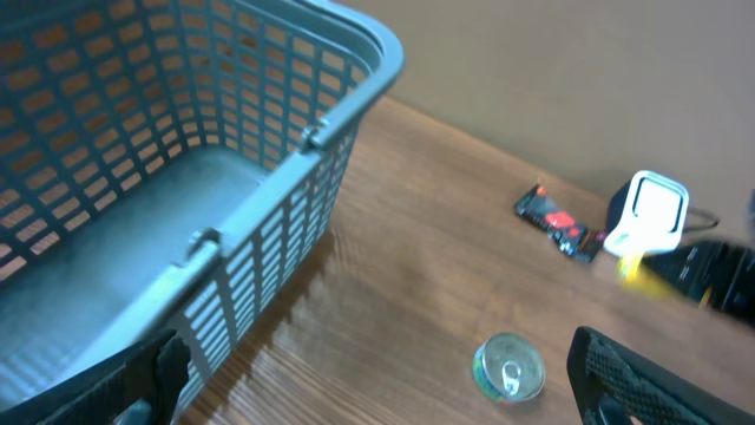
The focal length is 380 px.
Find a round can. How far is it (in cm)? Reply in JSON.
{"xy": [507, 365], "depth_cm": 43.5}
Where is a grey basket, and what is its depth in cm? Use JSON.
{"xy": [184, 104], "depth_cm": 48.3}
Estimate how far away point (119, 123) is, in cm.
42.0
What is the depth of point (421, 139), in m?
0.697
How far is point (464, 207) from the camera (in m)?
0.615
